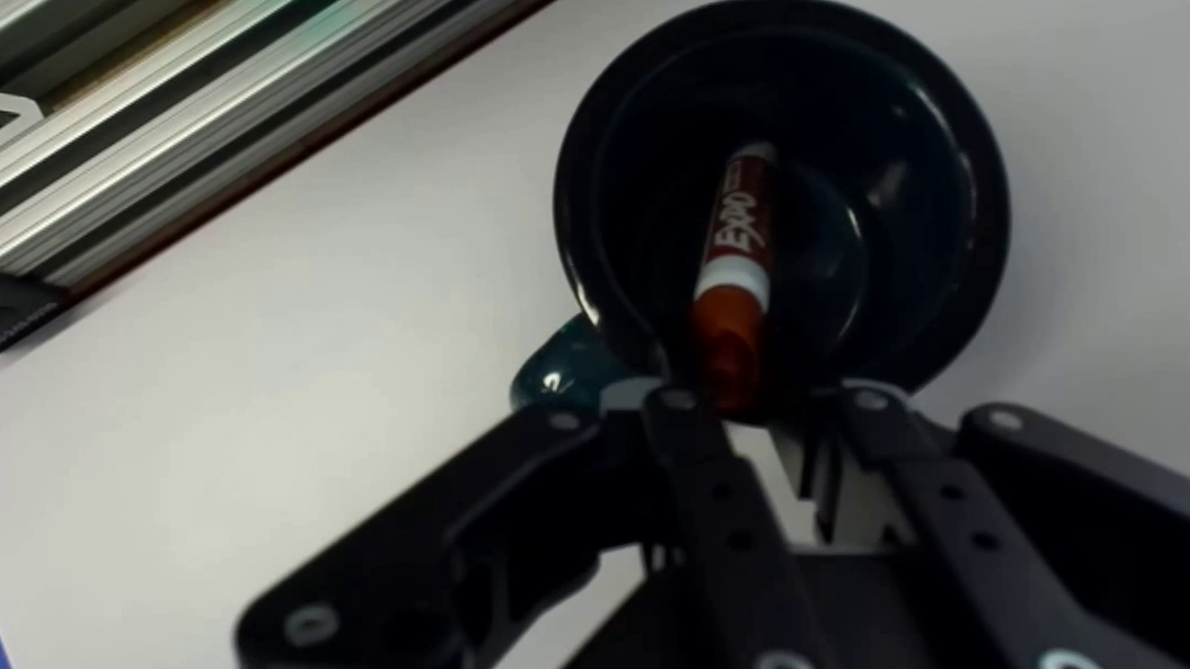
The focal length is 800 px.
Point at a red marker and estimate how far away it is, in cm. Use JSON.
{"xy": [735, 270], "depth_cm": 17.9}
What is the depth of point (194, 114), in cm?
26.6
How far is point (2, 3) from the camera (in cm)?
28.1
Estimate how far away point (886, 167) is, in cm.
22.2
